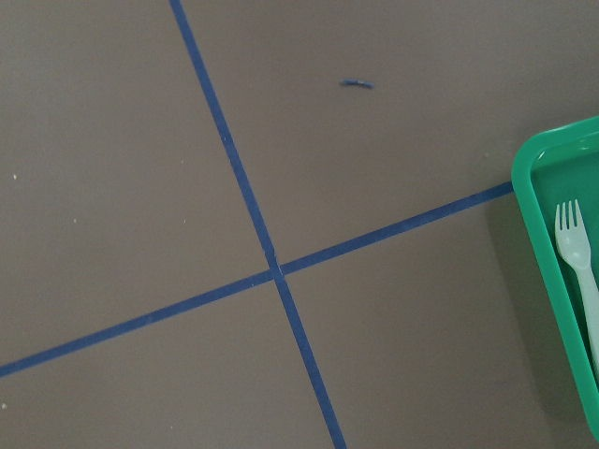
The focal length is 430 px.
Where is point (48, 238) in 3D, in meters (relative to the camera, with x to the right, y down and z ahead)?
(-0.240, 0.011, 0.415)

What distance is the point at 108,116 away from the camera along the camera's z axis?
0.418 metres

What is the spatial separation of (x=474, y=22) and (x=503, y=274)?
223 mm

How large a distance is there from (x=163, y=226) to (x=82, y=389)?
0.167 m

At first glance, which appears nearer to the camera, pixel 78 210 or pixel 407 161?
pixel 407 161

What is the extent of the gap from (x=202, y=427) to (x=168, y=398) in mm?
40

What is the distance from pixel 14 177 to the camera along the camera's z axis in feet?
1.392

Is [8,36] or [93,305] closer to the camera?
[93,305]

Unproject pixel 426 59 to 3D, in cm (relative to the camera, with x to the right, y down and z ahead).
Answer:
(11.3, -14.9, 38.7)

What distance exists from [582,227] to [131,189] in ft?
1.301

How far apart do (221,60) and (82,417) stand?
1.166ft

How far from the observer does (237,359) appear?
1.266ft

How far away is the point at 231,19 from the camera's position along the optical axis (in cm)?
41.2

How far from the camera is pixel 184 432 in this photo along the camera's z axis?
1.267 feet

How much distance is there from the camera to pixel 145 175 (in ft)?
1.341

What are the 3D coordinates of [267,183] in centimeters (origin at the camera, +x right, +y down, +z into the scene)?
(-2.9, -3.9, 39.5)

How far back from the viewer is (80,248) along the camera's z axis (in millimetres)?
411

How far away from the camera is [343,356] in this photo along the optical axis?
1.232 feet

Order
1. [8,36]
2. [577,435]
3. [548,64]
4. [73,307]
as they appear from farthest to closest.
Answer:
[8,36], [73,307], [548,64], [577,435]

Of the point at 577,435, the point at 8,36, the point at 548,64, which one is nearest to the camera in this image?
the point at 577,435

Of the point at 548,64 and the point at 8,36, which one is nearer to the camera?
the point at 548,64

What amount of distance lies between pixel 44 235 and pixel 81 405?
6.44 inches

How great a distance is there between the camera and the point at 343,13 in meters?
0.399
